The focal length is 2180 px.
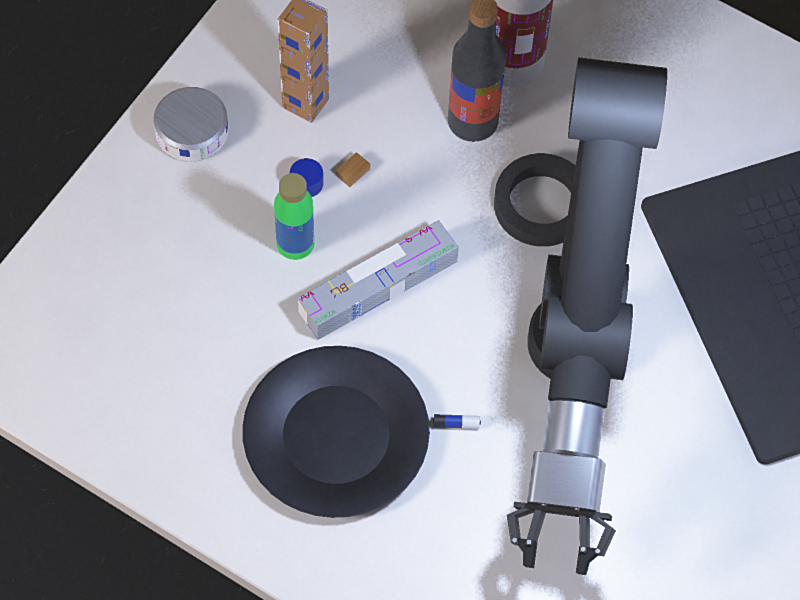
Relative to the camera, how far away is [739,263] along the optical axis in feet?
8.073

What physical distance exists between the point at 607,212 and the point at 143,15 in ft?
5.735

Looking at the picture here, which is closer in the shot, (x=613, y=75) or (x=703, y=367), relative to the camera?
(x=613, y=75)

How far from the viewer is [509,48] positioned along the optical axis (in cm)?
250.4

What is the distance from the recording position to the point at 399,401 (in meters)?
2.376

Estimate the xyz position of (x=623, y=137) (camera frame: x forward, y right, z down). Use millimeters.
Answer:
(2091, 214, -156)

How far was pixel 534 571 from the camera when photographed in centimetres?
230.2

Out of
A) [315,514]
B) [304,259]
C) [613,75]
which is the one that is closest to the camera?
[613,75]

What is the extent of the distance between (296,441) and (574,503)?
0.335m

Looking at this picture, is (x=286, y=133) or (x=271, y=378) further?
(x=286, y=133)

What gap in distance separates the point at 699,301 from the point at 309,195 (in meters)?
0.452

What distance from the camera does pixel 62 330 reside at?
7.936ft

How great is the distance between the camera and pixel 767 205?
2.494 m

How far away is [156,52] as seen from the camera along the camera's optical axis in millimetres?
3684

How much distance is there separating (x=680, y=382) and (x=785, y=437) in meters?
0.130

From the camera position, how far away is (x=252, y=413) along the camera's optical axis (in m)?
2.362

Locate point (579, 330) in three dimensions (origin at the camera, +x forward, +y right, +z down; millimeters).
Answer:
(2215, 182, 31)
